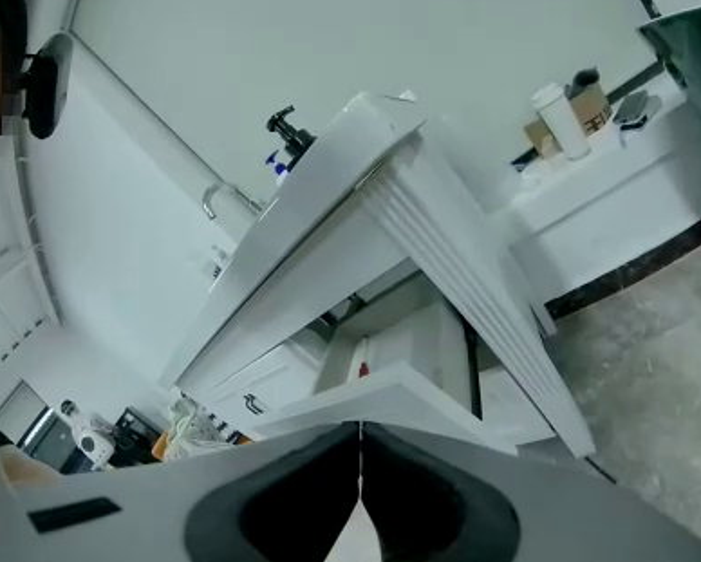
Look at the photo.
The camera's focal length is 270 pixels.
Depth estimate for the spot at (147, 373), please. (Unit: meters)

2.367 meters

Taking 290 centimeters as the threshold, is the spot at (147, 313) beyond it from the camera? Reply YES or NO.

NO

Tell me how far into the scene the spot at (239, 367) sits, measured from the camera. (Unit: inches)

21.7 inches

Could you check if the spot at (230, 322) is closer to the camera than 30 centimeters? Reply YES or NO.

NO

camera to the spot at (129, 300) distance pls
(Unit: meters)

1.579 meters

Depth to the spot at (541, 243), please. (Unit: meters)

0.640 meters

